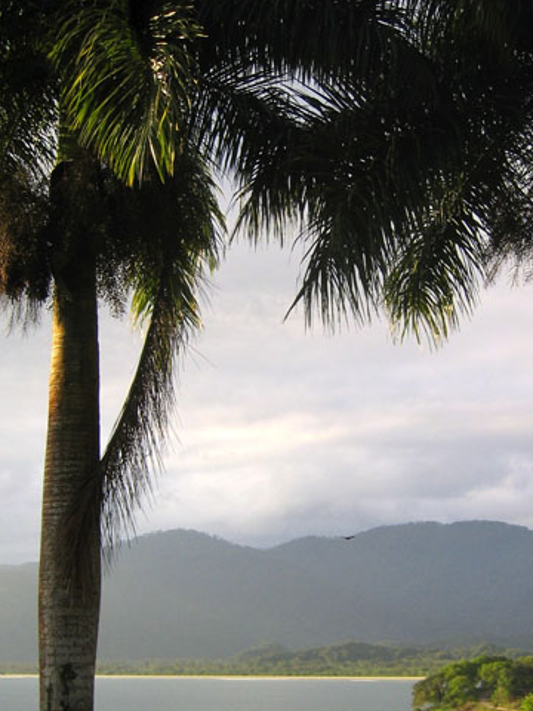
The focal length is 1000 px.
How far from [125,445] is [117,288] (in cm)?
164

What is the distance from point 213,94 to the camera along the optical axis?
793 cm

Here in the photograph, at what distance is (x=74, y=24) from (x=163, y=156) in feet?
5.60

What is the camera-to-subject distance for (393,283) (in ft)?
30.9

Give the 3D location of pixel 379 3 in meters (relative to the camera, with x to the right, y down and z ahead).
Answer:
(0.83, -2.56, 7.46)

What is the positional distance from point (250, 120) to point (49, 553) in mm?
3655

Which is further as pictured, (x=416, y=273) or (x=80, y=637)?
(x=416, y=273)

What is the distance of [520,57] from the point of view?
767cm

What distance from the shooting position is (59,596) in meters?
7.29

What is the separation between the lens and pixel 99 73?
6695 mm

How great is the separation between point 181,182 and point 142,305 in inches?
73.9

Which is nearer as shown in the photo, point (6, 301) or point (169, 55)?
point (169, 55)

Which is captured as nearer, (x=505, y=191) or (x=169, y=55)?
(x=169, y=55)

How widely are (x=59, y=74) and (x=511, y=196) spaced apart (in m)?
3.67

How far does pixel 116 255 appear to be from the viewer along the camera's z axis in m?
8.17

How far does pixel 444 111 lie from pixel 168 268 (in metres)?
2.48

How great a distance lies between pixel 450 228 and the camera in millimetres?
8428

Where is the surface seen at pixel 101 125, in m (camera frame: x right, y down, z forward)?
(-1.08, -1.50, 6.71)

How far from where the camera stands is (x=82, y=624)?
7.28 meters

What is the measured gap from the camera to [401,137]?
7.42 metres

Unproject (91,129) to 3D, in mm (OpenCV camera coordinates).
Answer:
(-1172, -1507, 6866)
